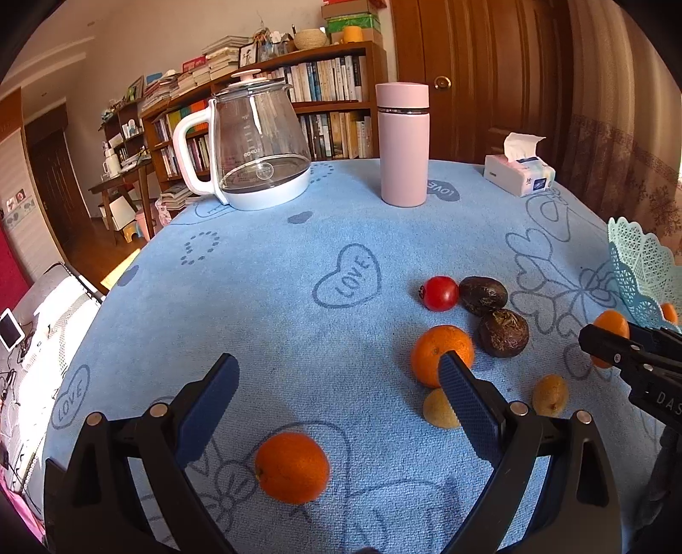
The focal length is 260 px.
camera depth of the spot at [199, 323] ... 20cm
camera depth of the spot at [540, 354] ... 15cm
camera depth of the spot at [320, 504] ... 10cm
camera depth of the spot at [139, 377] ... 16cm
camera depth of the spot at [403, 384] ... 16cm
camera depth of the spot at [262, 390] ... 16cm
